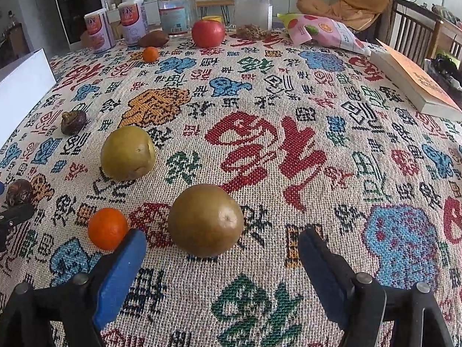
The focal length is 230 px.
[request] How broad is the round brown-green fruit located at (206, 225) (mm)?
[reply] roughly 45 millimeters
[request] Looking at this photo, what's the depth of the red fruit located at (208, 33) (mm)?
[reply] roughly 381 millimeters
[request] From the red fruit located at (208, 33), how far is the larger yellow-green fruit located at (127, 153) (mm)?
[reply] roughly 328 millimeters
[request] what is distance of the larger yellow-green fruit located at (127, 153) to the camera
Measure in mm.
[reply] roughly 173 millimeters
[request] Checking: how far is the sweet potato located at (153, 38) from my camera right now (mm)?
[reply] roughly 424 millimeters
